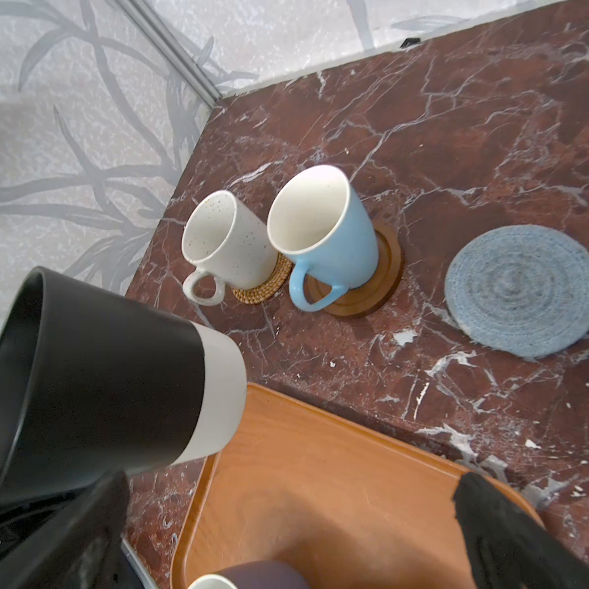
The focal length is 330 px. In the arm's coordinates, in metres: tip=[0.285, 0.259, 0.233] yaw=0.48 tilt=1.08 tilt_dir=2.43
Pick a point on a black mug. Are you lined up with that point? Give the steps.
Black mug: pixel (117, 385)
Spot straight below the gripper: (446, 485)
Error right in the picture ≈ -0.068 m
Error up in the picture ≈ 0.033 m
Picture right, in the arm's axes = (cos(yaw), sin(yaw)) = (cos(0.48), sin(0.48)) = (0.887, 0.462)
Picture up, in the arm's axes = (-sin(yaw), cos(yaw)) = (-0.462, 0.887)
Move = error right × picture right + error up × picture up = -0.068 × (0.887, 0.462) + 0.033 × (-0.462, 0.887) = (-0.076, -0.002) m
Target = tip + move = (0.285, 0.259) + (-0.076, -0.002) = (0.209, 0.257) m
Length of the move = √((-0.076)² + (-0.002)²) = 0.076 m
Lined up (within 0.02 m)? 0.076 ≥ 0.02, so no
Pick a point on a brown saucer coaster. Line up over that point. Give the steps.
Brown saucer coaster: pixel (362, 299)
Spot straight below the gripper: (446, 485)
Error right in the picture ≈ -0.044 m
Error up in the picture ≈ 0.160 m
Picture right, in the arm's axes = (cos(yaw), sin(yaw)) = (cos(0.48), sin(0.48)) = (0.887, 0.462)
Picture up, in the arm's axes = (-sin(yaw), cos(yaw)) = (-0.462, 0.887)
Move = error right × picture right + error up × picture up = -0.044 × (0.887, 0.462) + 0.160 × (-0.462, 0.887) = (-0.113, 0.122) m
Target = tip + move = (0.285, 0.259) + (-0.113, 0.122) = (0.172, 0.381) m
Length of the move = √((-0.113)² + 0.122²) = 0.166 m
Lined up before moving (within 0.02 m)? 0.166 ≥ 0.02, so no
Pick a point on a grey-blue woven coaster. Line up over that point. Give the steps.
Grey-blue woven coaster: pixel (522, 279)
Spot straight below the gripper: (446, 485)
Error right in the picture ≈ 0.091 m
Error up in the picture ≈ 0.140 m
Picture right, in the arm's axes = (cos(yaw), sin(yaw)) = (cos(0.48), sin(0.48)) = (0.887, 0.462)
Picture up, in the arm's axes = (-sin(yaw), cos(yaw)) = (-0.462, 0.887)
Move = error right × picture right + error up × picture up = 0.091 × (0.887, 0.462) + 0.140 × (-0.462, 0.887) = (0.016, 0.166) m
Target = tip + move = (0.285, 0.259) + (0.016, 0.166) = (0.301, 0.425) m
Length of the move = √(0.016² + 0.166²) = 0.167 m
Lined up before moving (within 0.02 m)? 0.167 ≥ 0.02, so no
